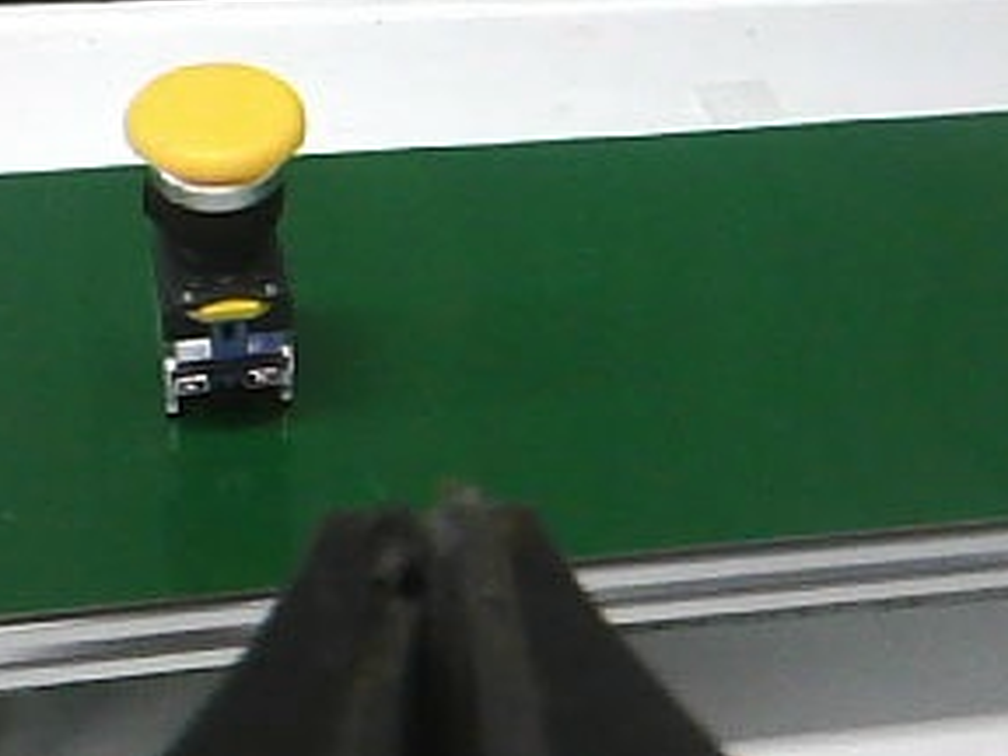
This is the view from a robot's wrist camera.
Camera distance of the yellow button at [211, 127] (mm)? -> 353 mm
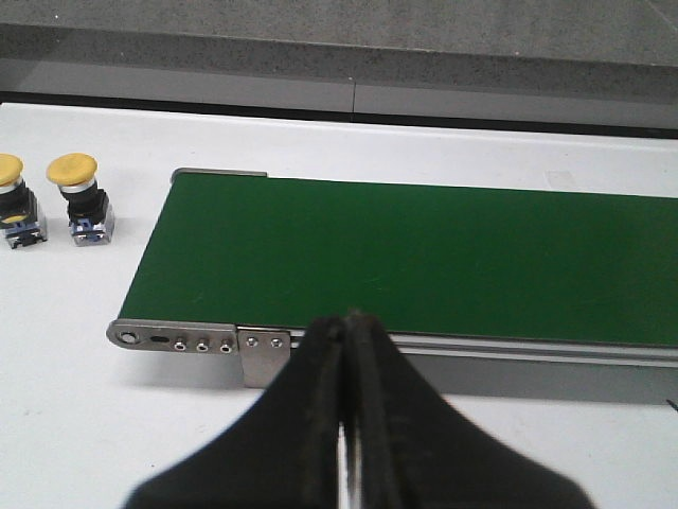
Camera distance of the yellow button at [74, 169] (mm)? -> 419 mm
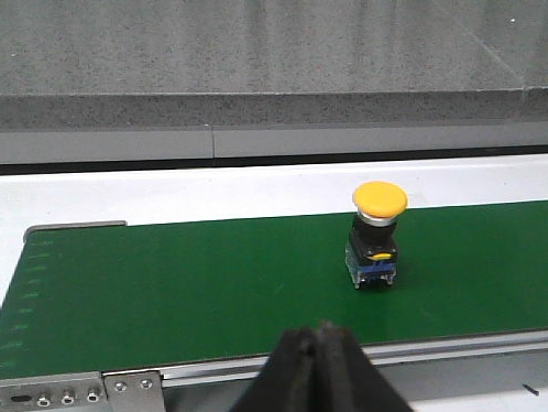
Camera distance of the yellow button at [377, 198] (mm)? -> 365 mm
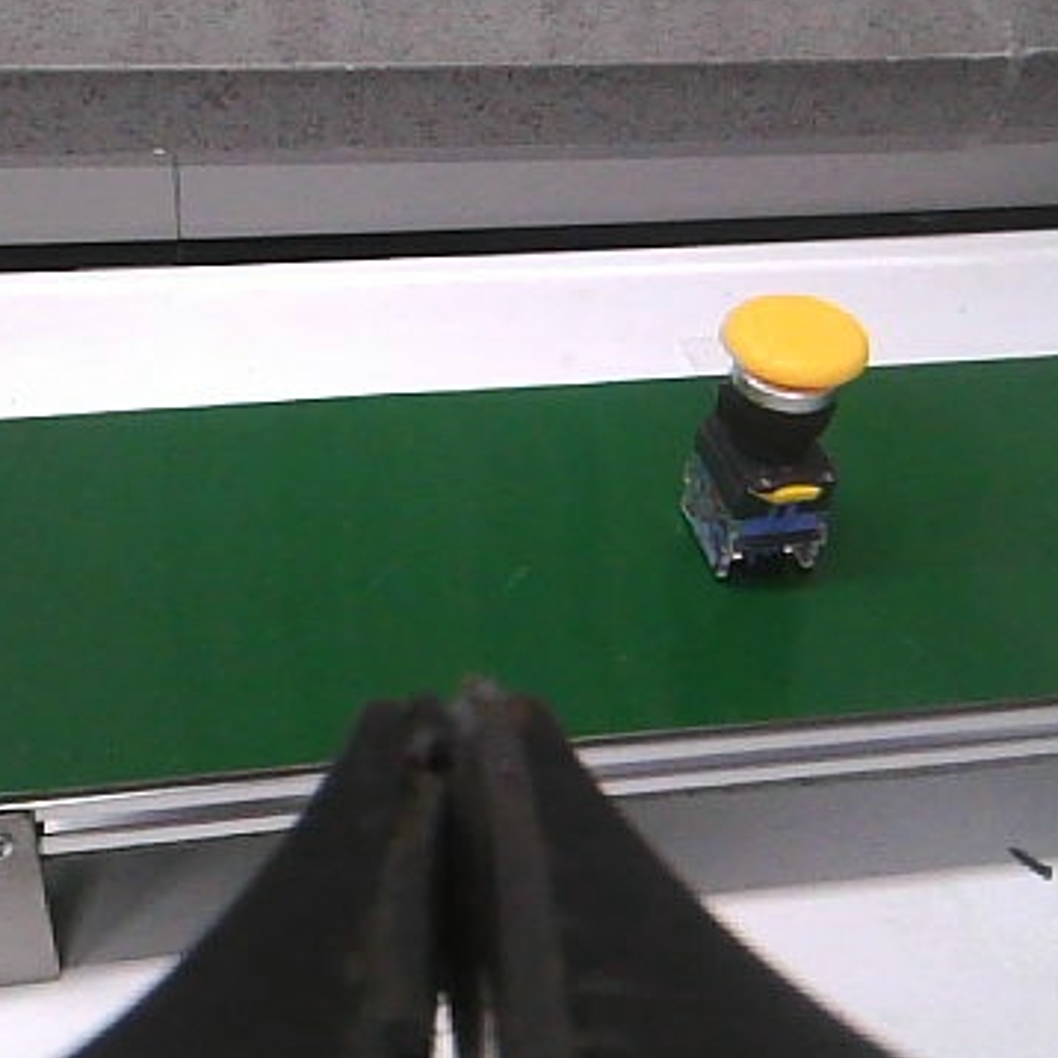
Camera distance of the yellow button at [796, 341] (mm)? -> 375 mm
